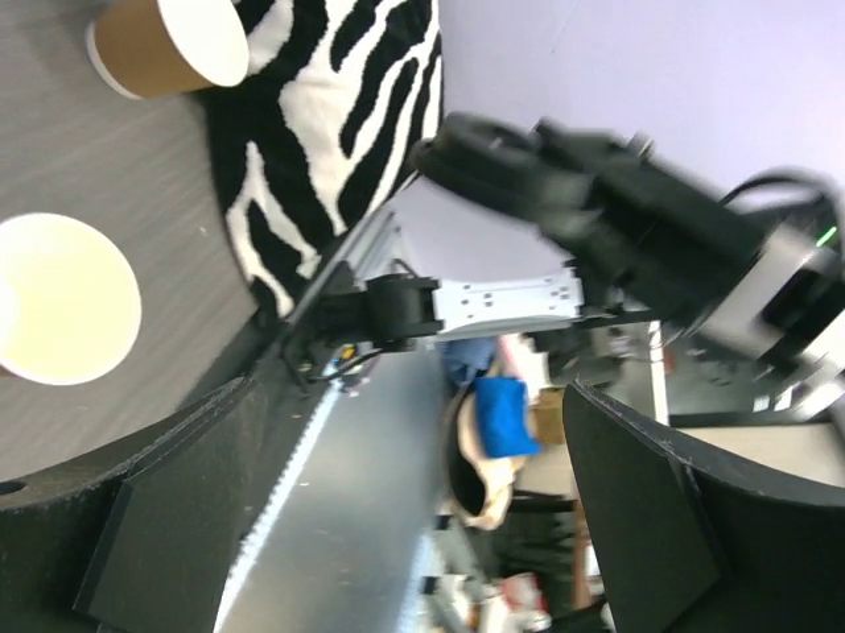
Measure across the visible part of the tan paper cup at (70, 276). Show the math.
Physical size ~ 8.8 cm
Endpoints: (70, 218), (70, 384)
Size in pixels = 384 - 218 = 166 px
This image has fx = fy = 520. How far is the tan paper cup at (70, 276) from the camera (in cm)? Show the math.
Distance = focal length * physical size / size in pixels = 520 * 8.8 / 166 = 27.6 cm
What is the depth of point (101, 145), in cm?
39.5
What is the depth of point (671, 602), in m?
0.081
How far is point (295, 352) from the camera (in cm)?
58.0
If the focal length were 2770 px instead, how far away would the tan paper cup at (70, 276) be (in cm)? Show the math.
Distance = focal length * physical size / size in pixels = 2770 * 8.8 / 166 = 146.8 cm
